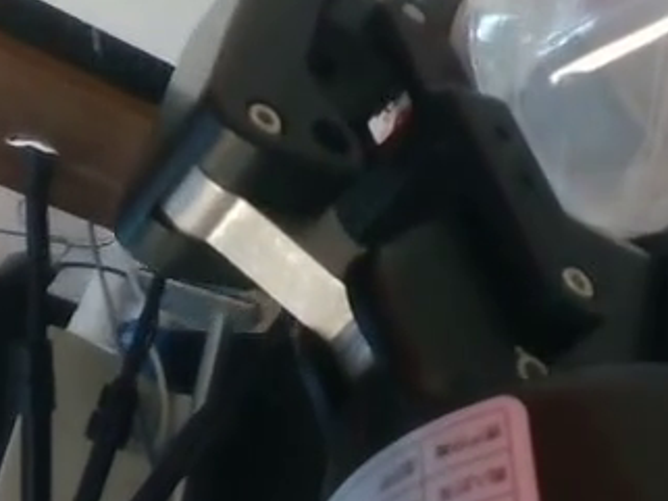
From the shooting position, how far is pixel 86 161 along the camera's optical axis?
3.321 feet

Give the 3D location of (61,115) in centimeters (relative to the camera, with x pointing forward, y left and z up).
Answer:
(90.6, 19.5, 9.7)

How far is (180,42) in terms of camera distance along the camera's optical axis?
23.81 inches

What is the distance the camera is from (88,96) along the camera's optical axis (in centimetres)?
84.9

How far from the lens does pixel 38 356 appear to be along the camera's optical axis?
39.93 inches

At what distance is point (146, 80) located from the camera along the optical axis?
0.844 metres

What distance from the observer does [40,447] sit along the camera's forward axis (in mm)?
1016

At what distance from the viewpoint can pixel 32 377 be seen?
3.316ft

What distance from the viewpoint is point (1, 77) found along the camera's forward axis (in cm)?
86.1

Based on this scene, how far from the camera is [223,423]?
1043 mm
